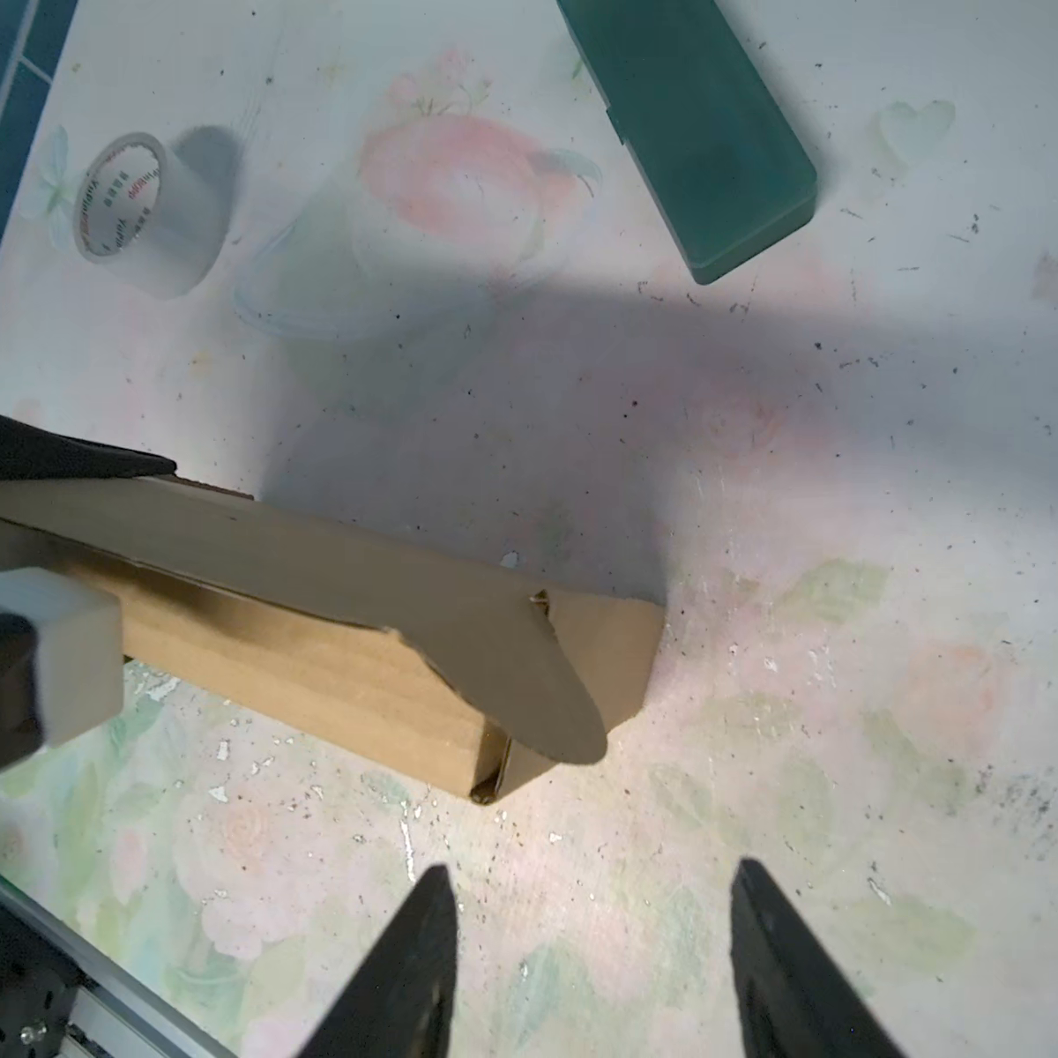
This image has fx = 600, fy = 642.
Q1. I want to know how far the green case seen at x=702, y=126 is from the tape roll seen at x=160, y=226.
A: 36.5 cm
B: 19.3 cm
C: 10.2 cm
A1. A

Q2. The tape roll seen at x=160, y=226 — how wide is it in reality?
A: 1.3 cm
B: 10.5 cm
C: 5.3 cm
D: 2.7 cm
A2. B

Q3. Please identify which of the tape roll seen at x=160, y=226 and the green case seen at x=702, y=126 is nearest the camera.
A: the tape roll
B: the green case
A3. B

